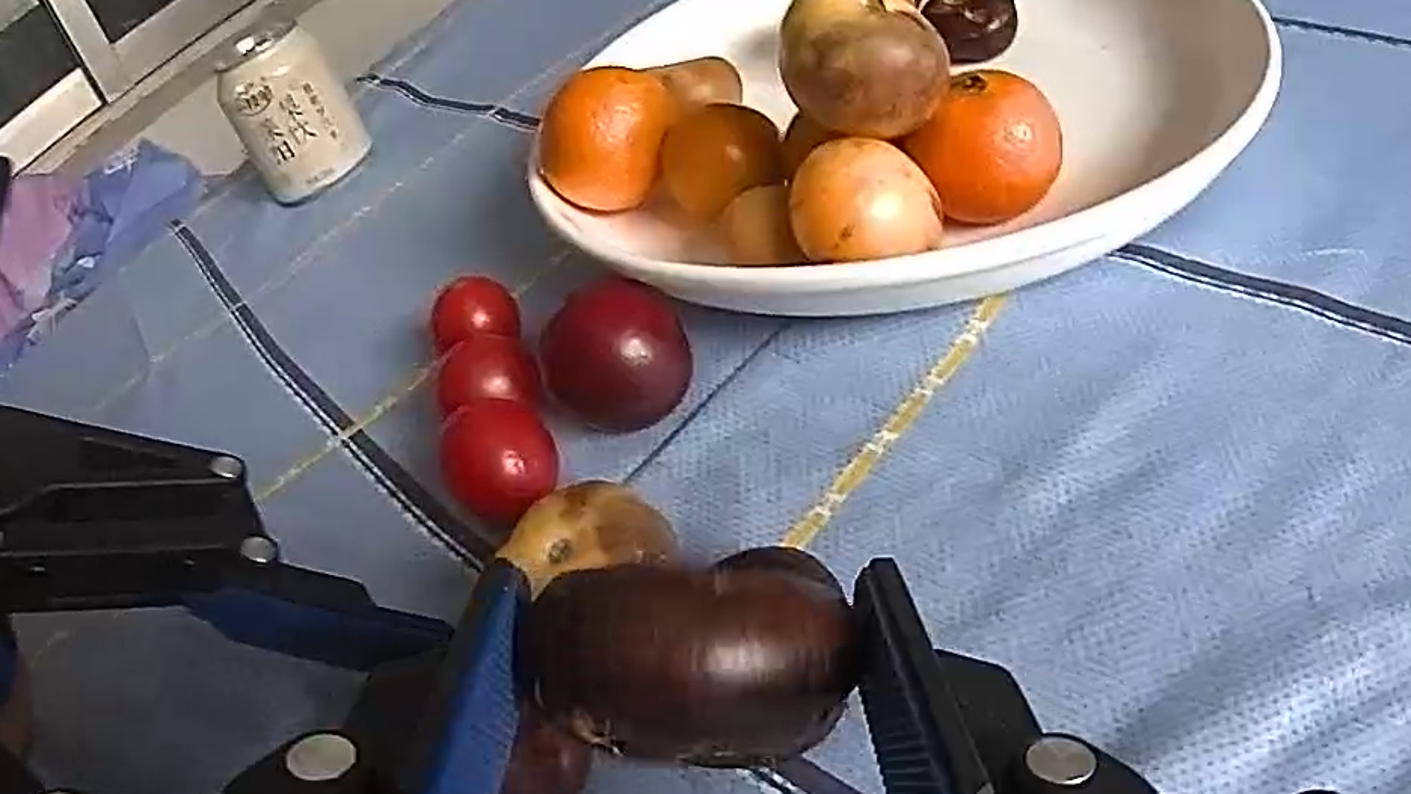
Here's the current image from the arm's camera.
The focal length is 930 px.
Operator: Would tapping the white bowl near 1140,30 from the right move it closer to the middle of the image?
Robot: Yes.
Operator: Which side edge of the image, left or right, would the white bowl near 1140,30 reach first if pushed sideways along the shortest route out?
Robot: Right.
